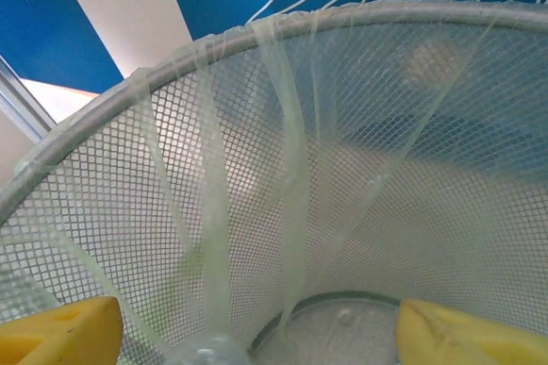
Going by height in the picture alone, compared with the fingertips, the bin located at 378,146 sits higher.
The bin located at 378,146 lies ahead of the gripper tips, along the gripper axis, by 12.2 centimeters.
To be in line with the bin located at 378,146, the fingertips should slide 6.6 centimeters to the right.
